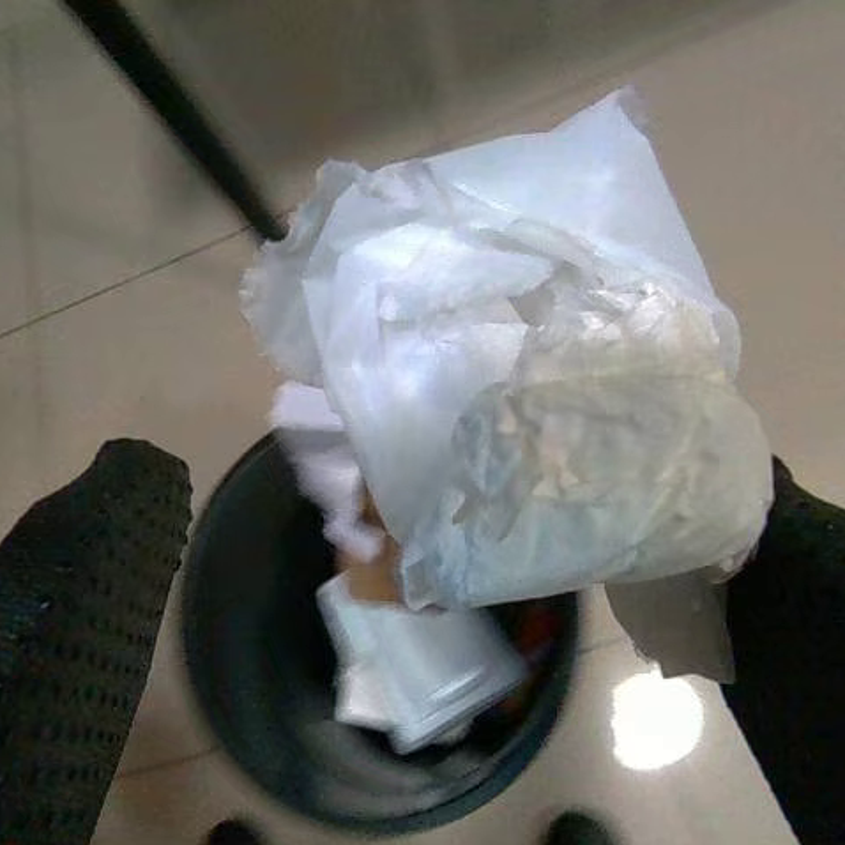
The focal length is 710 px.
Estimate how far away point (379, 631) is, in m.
0.542
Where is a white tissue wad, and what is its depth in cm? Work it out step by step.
Pixel: (508, 319)
Endpoints: (339, 415), (732, 317)
Apparent size = √((732 - 339)² + (415 - 317)²) = 405 px
Physical size ≈ 4.6 cm
Distance from the camera = focal length × physical size / apparent size = 710 × 4.6 / 405 = 8.1 cm
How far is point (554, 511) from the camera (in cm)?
6.2
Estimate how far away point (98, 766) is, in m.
0.068
